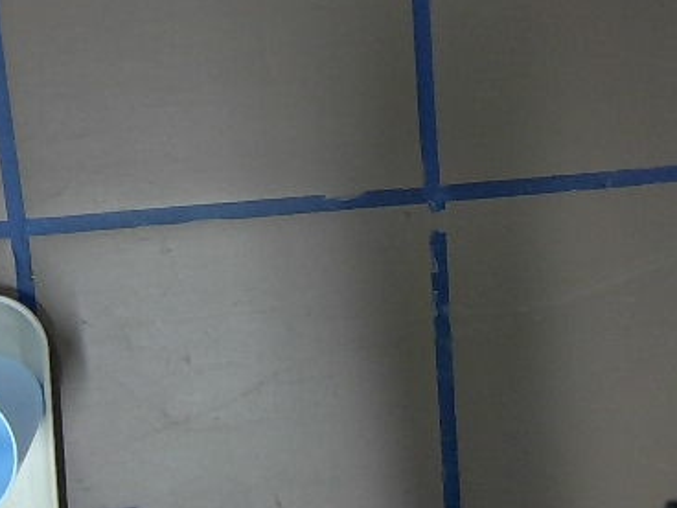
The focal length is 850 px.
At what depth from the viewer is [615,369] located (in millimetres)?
521

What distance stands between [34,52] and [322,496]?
310 mm

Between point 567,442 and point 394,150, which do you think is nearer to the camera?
point 394,150

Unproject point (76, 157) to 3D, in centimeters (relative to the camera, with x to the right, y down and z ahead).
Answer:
(-14.9, -5.5, 48.3)

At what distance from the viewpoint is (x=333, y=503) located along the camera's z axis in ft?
1.73

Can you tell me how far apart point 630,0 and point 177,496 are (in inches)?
15.53

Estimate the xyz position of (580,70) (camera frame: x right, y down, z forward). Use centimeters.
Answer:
(13.9, -10.6, 48.9)

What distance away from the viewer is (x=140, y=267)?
0.50m

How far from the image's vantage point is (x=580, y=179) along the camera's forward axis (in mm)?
500

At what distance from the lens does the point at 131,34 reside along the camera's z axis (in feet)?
1.55

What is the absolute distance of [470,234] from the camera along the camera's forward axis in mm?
502

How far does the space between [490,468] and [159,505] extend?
20.2 cm

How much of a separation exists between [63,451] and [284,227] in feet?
0.62

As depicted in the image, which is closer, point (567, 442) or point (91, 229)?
point (91, 229)

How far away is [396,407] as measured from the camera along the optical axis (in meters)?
0.52

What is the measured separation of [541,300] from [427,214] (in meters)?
0.09

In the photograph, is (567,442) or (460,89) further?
(567,442)

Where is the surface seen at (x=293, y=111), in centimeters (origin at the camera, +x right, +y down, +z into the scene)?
(-2.6, -8.2, 48.5)

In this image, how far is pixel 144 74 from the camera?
0.48m

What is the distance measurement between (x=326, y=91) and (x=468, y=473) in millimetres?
247

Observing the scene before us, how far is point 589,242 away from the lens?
19.96 inches
